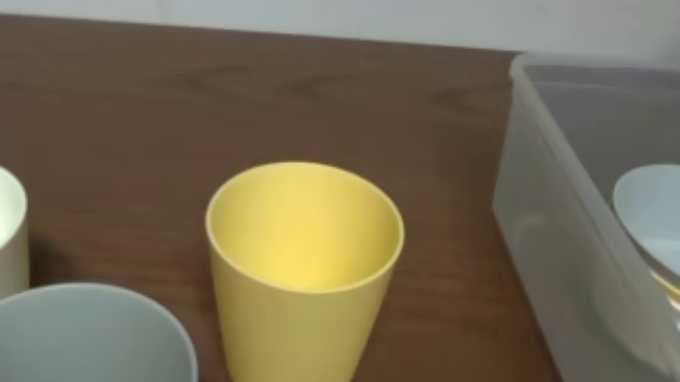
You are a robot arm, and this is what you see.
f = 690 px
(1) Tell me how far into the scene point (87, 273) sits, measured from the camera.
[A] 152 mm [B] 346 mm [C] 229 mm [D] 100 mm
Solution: B
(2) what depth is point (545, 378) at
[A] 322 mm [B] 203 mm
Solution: A
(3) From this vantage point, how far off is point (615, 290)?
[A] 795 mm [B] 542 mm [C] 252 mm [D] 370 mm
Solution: C
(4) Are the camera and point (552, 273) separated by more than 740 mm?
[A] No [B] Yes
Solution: A
